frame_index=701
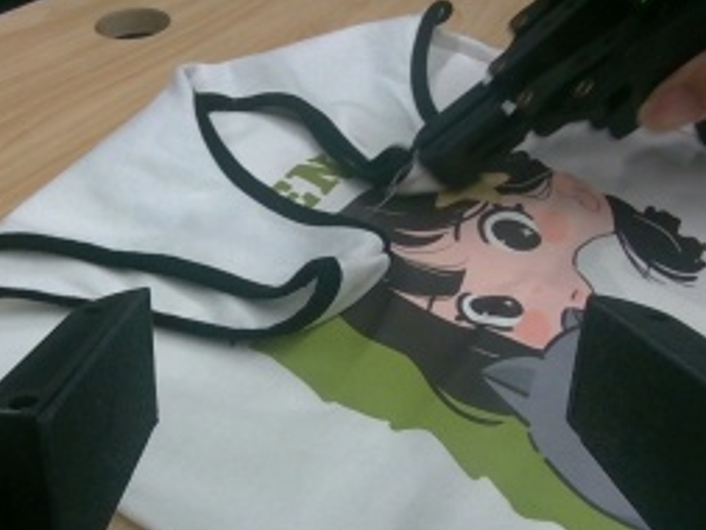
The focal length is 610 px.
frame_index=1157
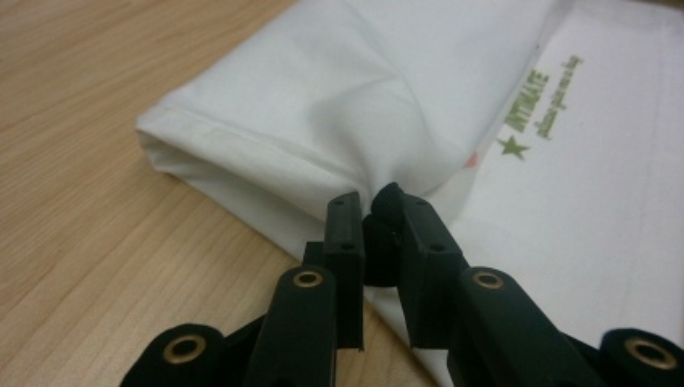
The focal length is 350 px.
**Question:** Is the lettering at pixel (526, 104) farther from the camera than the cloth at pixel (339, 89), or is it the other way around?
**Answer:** the lettering

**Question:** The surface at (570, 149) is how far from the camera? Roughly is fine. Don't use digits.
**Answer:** eighteen centimetres

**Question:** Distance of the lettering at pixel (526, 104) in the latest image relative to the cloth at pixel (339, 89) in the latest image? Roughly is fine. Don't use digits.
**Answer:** thirteen centimetres

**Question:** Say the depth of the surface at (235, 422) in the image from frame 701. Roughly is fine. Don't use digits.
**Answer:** eighteen centimetres

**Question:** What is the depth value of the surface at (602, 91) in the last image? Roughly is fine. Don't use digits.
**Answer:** twenty-two centimetres

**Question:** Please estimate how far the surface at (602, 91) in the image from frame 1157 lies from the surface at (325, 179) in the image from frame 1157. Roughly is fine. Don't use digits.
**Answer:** twenty-one centimetres

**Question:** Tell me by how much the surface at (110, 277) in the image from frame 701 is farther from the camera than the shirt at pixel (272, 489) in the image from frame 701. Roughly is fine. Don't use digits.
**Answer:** six centimetres

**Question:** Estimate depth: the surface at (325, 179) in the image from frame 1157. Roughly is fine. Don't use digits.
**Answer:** eleven centimetres

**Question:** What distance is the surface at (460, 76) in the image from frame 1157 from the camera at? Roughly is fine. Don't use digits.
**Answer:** eighteen centimetres

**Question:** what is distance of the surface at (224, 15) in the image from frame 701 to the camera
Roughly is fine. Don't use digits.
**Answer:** forty-one centimetres

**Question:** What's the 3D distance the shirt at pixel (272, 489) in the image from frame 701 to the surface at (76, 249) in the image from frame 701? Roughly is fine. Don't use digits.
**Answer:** thirteen centimetres

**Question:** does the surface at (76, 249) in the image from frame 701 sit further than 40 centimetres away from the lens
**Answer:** no

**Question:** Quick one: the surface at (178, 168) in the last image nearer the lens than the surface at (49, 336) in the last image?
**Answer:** no

